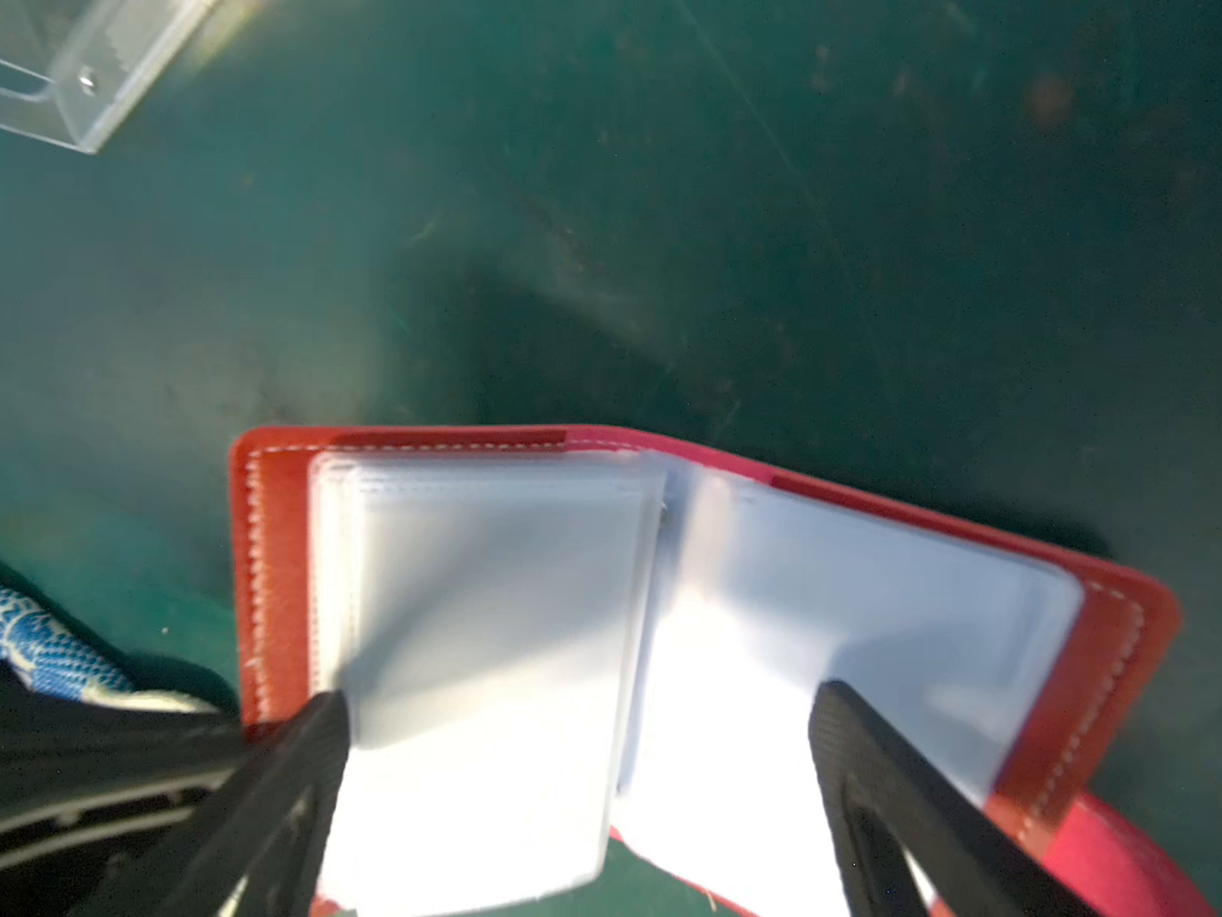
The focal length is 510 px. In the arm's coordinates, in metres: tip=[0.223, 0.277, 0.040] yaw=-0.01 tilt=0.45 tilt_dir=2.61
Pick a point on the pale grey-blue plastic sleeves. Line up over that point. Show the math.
Pale grey-blue plastic sleeves: at (497, 619)
Spot straight below the gripper: (588, 722)
Offset right in the image ≈ -0.014 m
Offset up in the image ≈ 0.023 m
Image right, in the arm's axes = (cos(yaw), sin(yaw)) = (cos(-0.01), sin(-0.01)) = (1.000, -0.010)
Image up, in the arm's axes = (-sin(yaw), cos(yaw)) = (0.010, 1.000)
Move = offset right · image right + offset up · image up = -0.014 · (1.000, -0.010) + 0.023 · (0.010, 1.000) = (-0.014, 0.023) m
Goal = tip + move = (0.223, 0.277) + (-0.014, 0.023) = (0.209, 0.300) m
Length of the move = √((-0.014)² + 0.023²) = 0.027 m
Lined up before moving (within 0.02 m)? 0.027 ≥ 0.02, so no
